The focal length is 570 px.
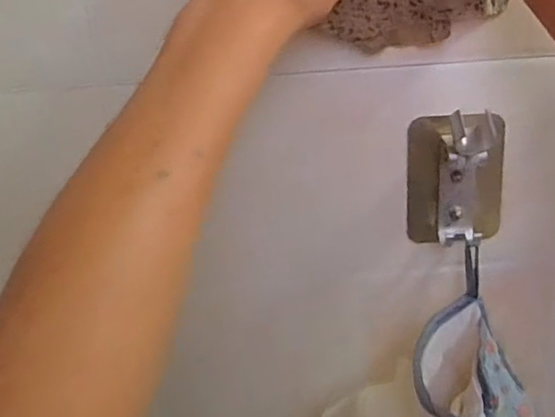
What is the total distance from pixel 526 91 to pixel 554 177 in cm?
6.8

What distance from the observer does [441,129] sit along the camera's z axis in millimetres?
359

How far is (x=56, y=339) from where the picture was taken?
0.20m

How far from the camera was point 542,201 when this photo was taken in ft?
1.30

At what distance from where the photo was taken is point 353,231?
43.0 cm

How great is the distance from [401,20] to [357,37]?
0.03 m

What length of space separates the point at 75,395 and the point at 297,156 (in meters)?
0.25

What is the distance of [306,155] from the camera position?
0.42 metres

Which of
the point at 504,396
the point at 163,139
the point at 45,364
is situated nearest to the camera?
the point at 45,364

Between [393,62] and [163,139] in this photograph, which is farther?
[393,62]

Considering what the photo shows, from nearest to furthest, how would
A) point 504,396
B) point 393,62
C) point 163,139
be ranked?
point 163,139, point 393,62, point 504,396

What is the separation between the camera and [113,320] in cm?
20.8

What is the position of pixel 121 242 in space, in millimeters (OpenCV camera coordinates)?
(-53, 10, 214)

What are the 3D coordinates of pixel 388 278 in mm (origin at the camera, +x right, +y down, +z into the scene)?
(85, 49, 432)

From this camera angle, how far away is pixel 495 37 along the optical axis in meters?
0.34

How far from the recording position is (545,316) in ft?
1.38

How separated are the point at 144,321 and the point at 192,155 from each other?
6.6cm

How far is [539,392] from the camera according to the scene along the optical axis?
1.435 ft

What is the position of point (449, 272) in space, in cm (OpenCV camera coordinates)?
(12.7, 4.5, 41.6)

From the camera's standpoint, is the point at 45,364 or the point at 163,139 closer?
the point at 45,364

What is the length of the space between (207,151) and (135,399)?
95mm

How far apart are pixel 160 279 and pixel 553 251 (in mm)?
304
